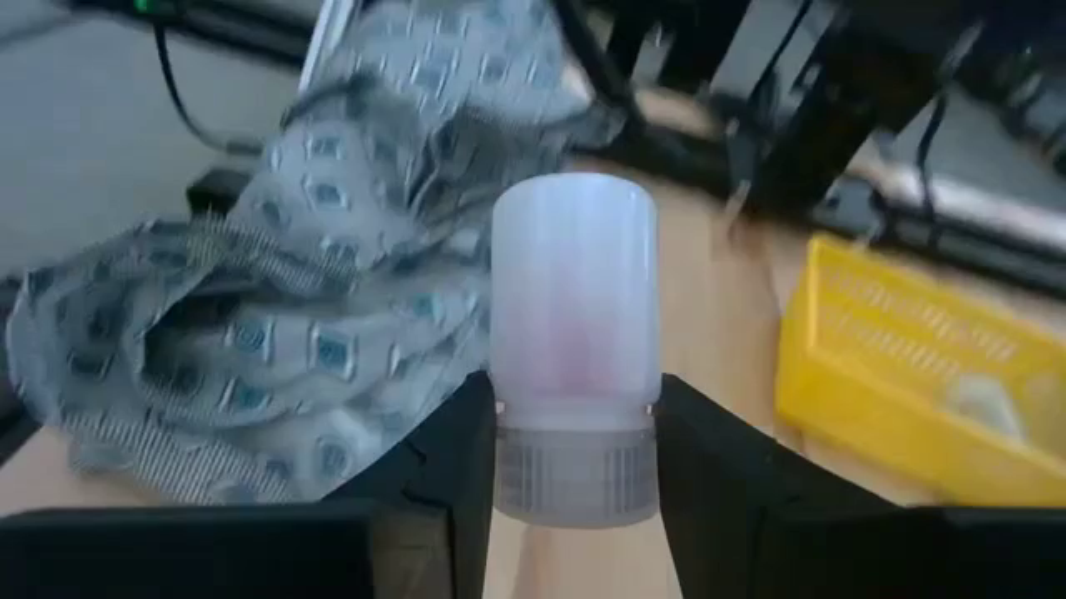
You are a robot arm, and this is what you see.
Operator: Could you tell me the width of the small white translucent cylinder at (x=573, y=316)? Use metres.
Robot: 0.031
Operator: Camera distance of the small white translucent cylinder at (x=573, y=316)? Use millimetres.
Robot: 94
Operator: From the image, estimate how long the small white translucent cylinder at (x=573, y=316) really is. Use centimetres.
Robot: 6.2
